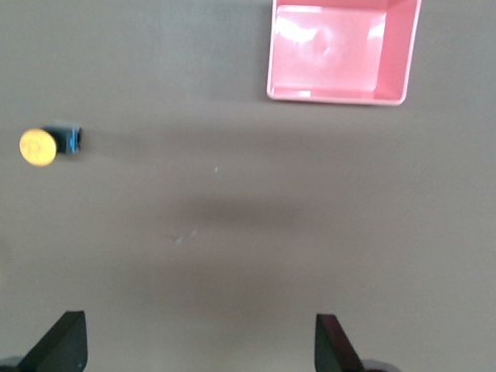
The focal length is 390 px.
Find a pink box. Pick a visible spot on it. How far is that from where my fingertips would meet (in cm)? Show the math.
Where the fingertips would meet: pixel (204, 324), depth ≈ 16.4 cm
Pink box: pixel (343, 43), depth ≈ 45.5 cm
Forward = object depth - fingertip depth = 45.5 - 16.4 = 29.1 cm
Right of the fingertips ≈ 14.3 cm
Down from the fingertips ≈ -22.1 cm
Distance = √(forward² + right² + down²) = √(29.1² + 14.3² + (-22.1)²) = 39.2 cm
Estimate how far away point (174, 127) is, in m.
0.487
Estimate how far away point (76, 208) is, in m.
0.521
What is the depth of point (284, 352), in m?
0.580
